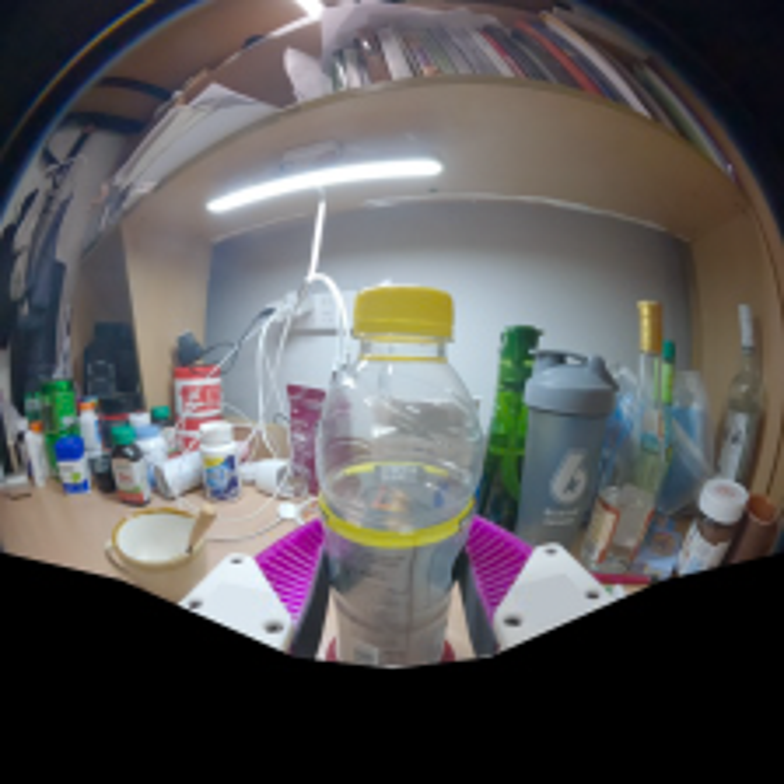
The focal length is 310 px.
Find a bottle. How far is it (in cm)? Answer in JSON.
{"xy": [397, 474], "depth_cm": 8.2}
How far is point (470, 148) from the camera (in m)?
0.26
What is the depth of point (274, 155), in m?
0.26
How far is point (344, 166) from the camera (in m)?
0.26
